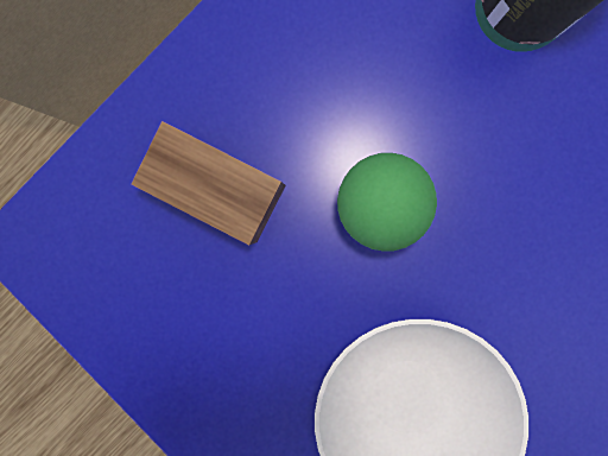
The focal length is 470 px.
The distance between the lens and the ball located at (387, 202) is 289mm.
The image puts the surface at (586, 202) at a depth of 348mm.
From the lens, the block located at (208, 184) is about 326mm away.
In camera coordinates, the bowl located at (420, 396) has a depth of 353mm.
